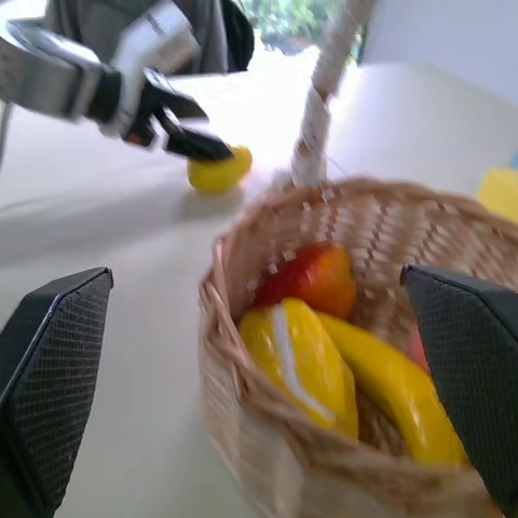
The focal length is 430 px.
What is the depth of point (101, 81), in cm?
33.0
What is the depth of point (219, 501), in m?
0.22
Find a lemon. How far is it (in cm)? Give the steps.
Location: (210, 177)
Edges: (190, 182), (251, 160)
Apparent span = √((251 - 190)² + (182 - 160)²) = 65 px
Actual span ≈ 6.6 cm
Depth = focal length · actual span / apparent span = 430 · 6.6 / 65 = 43.7 cm
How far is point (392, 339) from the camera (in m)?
0.29
